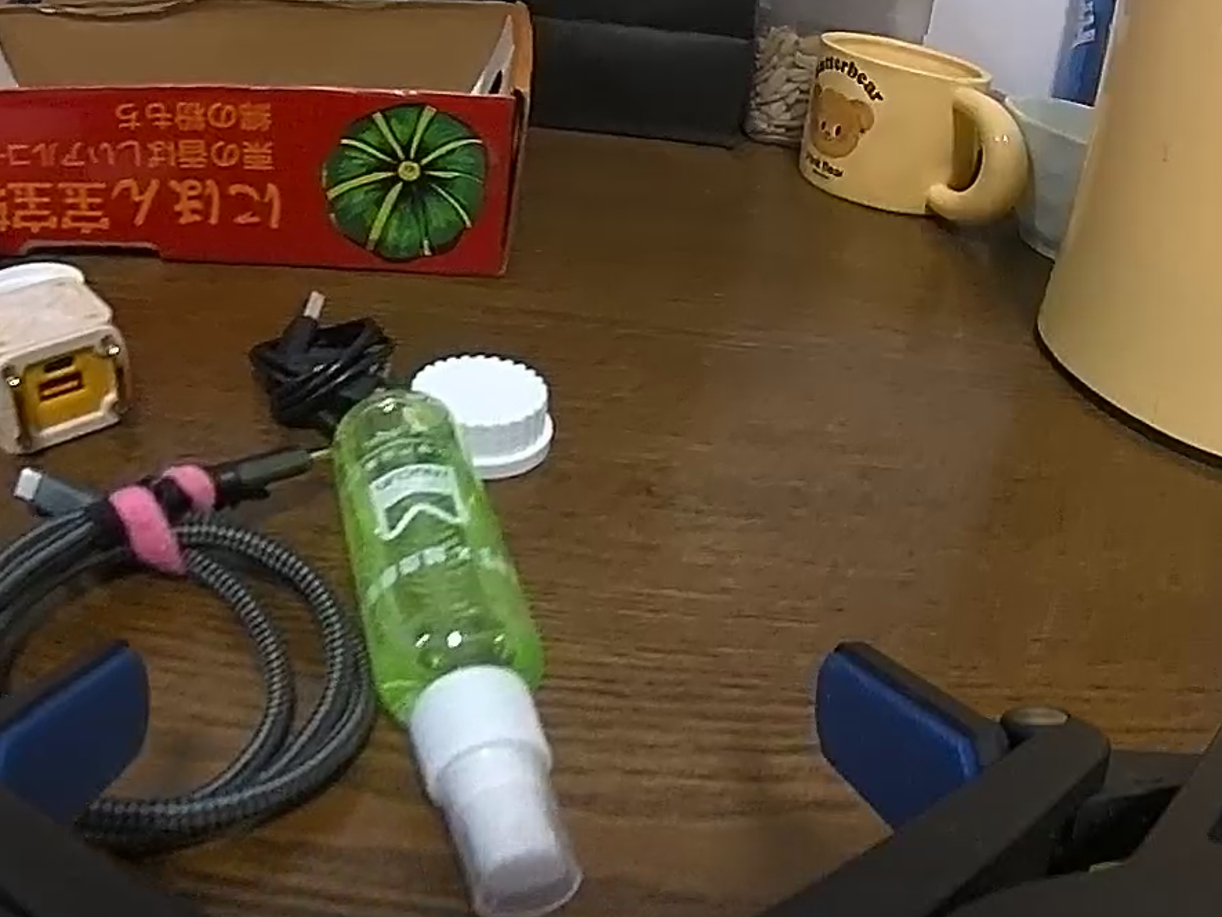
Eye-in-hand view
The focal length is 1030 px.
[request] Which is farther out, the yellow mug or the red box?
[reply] The yellow mug
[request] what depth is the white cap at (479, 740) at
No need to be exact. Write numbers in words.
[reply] Sixteen centimetres
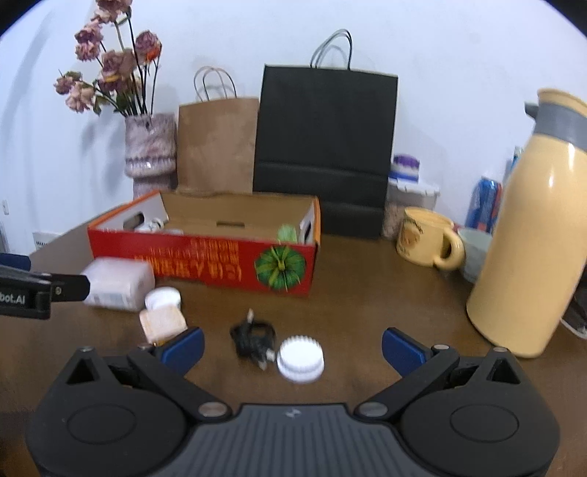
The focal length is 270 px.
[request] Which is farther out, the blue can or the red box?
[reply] The blue can
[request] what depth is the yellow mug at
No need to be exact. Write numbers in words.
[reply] Forty-one centimetres
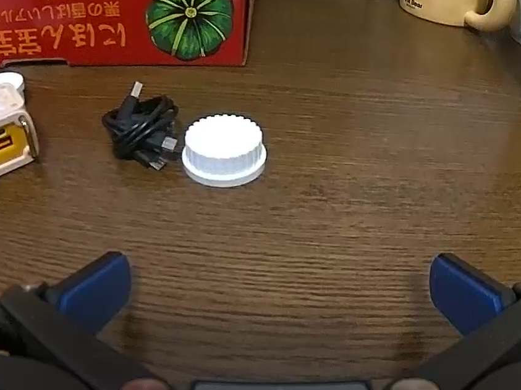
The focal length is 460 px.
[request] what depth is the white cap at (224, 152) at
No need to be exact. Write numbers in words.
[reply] Twenty-one centimetres
